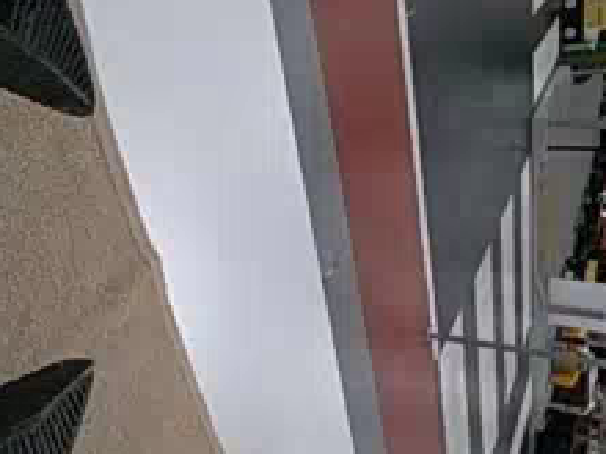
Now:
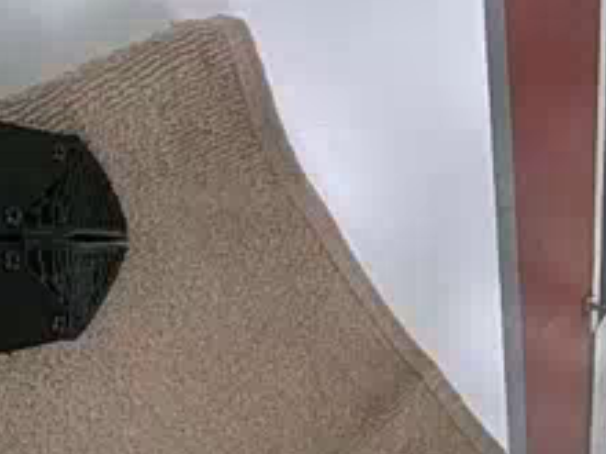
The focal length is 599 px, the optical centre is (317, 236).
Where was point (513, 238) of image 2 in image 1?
[353, 277]
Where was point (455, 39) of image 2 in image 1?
[247, 47]
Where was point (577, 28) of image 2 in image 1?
[386, 87]
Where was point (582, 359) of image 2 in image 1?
[430, 387]
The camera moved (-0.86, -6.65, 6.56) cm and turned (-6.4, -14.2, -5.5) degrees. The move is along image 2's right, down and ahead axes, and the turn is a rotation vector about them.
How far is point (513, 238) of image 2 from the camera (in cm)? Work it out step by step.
Same point in image 1: (353, 277)
Lens distortion: small
Corrected for the turn = (353, 277) rotated by (6.4, 14.2, 5.5) degrees = (506, 221)
Parallax in y = 221 - 238 = -17 px
Pixels from centre = 221 - 236 = -15 px
Depth = (focal length * move down - pixels from centre * move ahead) / parallax = (599 * (-6.65) - (-15) * 6.56) / (-17) = (-3983.35 - (-98.4)) / (-17) = -3884.95 / (-17) = 228.5 cm
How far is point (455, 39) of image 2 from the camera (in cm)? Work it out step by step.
Same point in image 1: (247, 47)
Lens distortion: small
Corrected for the turn = (247, 47) rotated by (6.4, 14.2, 5.5) degrees = (419, -30)
Parallax in y = -30 - 39 = -69 px
Pixels from centre = -30 - 236 = -266 px
Depth = (focal length * move down - pixels from centre * move ahead) / parallax = (599 * (-6.65) - (-266) * 6.56) / (-69) = (-3983.35 - (-1744.96)) / (-69) = -2238.39 / (-69) = 32.4 cm
